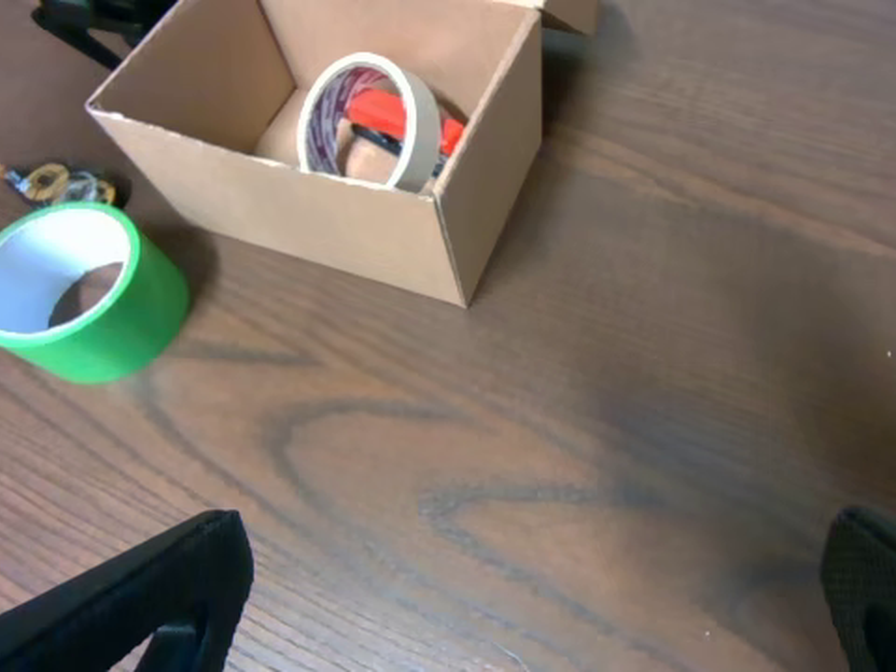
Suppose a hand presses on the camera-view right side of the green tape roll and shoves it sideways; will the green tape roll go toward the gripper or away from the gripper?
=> away from the gripper
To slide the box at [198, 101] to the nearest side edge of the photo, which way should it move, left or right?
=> left
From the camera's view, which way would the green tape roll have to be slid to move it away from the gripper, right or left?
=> left
